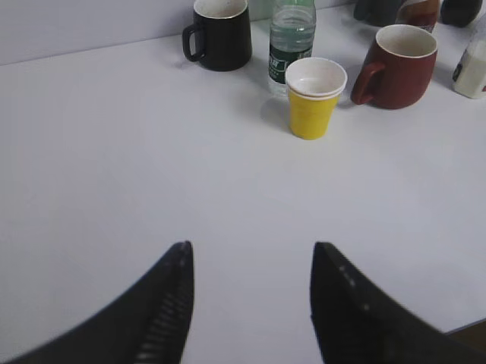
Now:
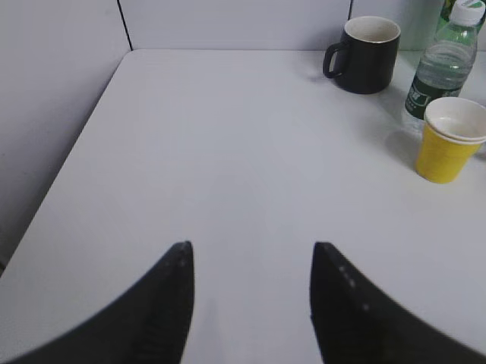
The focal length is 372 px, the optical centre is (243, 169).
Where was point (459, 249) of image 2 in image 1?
[343, 193]
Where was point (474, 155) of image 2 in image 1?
[337, 106]
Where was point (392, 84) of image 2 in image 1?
[253, 55]
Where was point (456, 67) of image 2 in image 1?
[302, 29]
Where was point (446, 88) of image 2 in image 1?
[298, 50]
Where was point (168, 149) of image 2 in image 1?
[36, 174]
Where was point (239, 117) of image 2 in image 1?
[110, 121]
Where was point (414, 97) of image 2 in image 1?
[274, 64]
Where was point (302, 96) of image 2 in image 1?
[171, 85]
